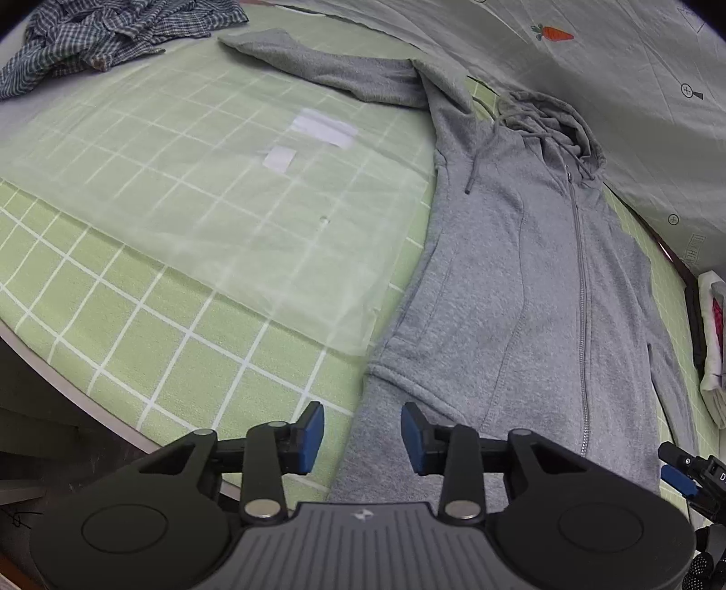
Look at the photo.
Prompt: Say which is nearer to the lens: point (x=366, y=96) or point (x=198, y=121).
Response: point (x=198, y=121)

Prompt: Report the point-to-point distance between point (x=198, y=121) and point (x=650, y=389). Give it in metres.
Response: 0.579 m

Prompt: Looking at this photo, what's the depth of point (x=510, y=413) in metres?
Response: 0.217 m

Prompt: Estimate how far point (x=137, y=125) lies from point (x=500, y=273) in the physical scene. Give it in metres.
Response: 0.348 m

